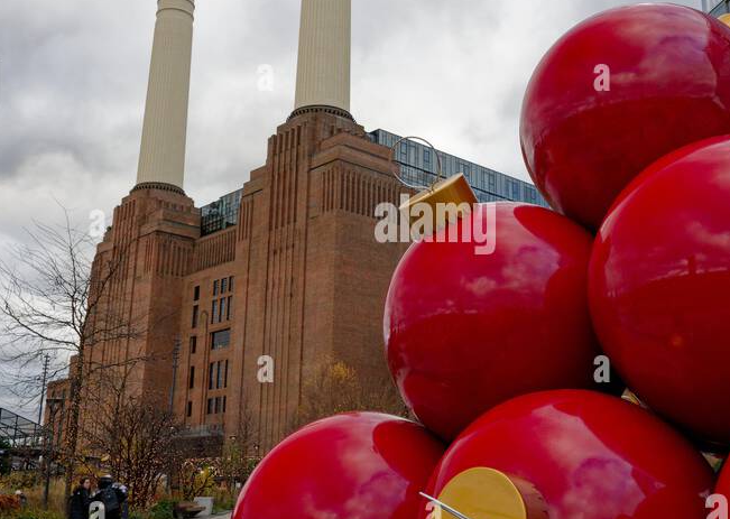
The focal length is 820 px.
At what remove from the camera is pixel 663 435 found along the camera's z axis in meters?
3.30

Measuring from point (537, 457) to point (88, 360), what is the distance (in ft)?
74.5

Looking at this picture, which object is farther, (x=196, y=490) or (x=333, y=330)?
(x=333, y=330)

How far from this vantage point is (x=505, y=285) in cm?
386

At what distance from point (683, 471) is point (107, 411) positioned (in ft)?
124

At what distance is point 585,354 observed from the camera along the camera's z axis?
3.87m

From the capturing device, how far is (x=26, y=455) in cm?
3143

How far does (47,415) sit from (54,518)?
48.6 ft

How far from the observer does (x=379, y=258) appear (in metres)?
66.8

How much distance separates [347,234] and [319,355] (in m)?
9.88

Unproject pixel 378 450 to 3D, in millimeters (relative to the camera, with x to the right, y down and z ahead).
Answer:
(73, 972, 4141)

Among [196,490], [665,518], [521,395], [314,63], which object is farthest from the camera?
[314,63]

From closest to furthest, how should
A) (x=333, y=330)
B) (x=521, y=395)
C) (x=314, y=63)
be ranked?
(x=521, y=395) < (x=333, y=330) < (x=314, y=63)

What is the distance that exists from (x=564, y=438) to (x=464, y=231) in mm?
1234

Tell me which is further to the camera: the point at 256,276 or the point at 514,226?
the point at 256,276

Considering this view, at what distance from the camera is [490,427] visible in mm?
3455

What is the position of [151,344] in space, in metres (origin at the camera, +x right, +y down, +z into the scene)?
(-19.47, 7.92, 77.08)

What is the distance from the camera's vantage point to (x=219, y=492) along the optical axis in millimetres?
36729

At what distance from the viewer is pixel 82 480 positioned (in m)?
17.4

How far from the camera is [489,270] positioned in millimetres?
3898

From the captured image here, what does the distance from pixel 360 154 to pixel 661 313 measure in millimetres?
66191

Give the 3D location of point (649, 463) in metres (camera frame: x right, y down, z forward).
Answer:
(1.13, 0.81, 3.13)

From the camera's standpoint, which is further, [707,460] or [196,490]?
[196,490]
